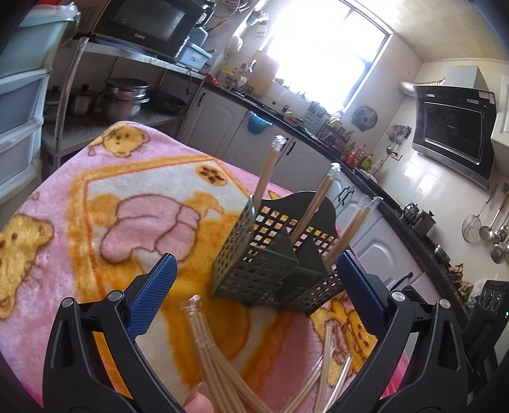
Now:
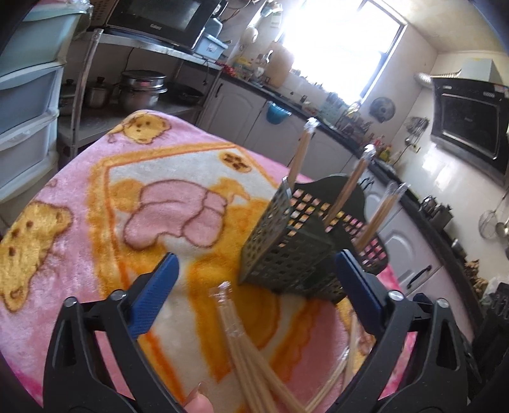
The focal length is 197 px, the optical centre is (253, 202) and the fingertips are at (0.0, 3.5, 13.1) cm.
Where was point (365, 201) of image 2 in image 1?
[338, 214]
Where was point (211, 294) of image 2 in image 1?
[182, 307]
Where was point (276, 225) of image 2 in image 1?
[241, 243]
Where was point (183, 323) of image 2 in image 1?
[156, 334]
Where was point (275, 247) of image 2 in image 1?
[240, 263]
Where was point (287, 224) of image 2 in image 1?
[250, 242]
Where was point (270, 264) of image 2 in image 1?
[238, 279]
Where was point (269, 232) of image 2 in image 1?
[235, 248]
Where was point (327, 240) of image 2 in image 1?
[291, 256]
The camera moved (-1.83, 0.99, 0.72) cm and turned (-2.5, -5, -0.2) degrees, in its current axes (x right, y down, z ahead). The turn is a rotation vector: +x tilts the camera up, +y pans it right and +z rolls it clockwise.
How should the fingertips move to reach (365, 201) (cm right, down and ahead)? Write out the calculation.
Same point in image 1: (338, 214)
Lens distortion: too large to triangulate
Estimated depth ≈ 24.5 cm
Right of the camera ≈ 15.7 cm
Down from the camera ≈ -0.2 cm
From the fingertips = (right, down, depth) − fingertips = (15.7, -0.2, 24.5) − (0.0, 3.5, 13.1) = (15.7, -3.7, 11.4) cm
Between the fingers? no
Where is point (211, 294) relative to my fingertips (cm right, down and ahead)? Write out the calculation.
Same point in image 1: (182, 307)
Lens distortion: too large to triangulate
Estimated depth ≈ 19.7 cm
Right of the camera ≈ -4.7 cm
Down from the camera ≈ 10.1 cm
From the fingertips = (right, down, depth) − fingertips = (-4.7, 10.1, 19.7) − (0.0, 3.5, 13.1) = (-4.7, 6.6, 6.6) cm
Between the fingers? no
